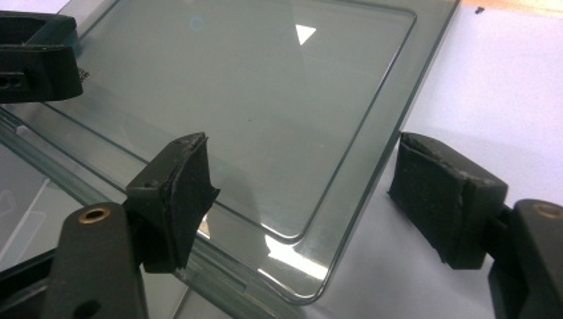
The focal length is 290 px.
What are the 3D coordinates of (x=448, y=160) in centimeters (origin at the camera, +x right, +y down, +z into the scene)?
(4.3, 0.0, 7.4)

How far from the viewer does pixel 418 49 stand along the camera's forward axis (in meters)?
0.117

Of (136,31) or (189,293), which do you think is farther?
(136,31)

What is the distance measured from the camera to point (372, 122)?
0.115 metres

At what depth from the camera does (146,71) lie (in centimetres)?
16.4

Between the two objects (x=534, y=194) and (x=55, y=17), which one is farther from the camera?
(x=55, y=17)

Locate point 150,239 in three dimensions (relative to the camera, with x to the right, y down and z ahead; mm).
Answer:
(-31, 19, 68)

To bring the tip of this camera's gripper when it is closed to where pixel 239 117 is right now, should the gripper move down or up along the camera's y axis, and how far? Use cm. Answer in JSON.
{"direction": "up", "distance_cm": 2.6}

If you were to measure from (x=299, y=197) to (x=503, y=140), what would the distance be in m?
0.075

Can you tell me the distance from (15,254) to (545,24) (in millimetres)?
255

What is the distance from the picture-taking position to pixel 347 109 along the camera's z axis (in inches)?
4.73

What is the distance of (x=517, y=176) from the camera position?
0.094 m

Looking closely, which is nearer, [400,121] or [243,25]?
[400,121]

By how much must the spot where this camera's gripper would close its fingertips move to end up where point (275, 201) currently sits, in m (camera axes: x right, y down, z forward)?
(-0.011, 0.011, 0.005)

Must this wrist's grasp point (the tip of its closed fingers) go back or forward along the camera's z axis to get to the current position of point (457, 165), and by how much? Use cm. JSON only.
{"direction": "back", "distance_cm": 4.2}

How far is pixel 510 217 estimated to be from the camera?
0.209ft

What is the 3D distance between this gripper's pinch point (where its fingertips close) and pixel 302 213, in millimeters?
15

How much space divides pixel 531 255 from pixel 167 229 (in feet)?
0.242

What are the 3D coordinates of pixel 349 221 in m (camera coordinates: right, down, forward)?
(0.026, 0.023, 0.108)

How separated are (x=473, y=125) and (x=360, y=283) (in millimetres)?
69

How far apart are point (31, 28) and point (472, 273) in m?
0.246

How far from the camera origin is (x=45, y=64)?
0.405 ft

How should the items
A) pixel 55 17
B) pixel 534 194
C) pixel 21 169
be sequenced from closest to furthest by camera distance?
1. pixel 534 194
2. pixel 21 169
3. pixel 55 17

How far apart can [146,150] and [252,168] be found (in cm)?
5.6

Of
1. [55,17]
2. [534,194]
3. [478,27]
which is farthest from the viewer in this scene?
[55,17]

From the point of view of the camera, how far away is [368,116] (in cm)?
11.6

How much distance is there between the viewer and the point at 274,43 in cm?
14.2
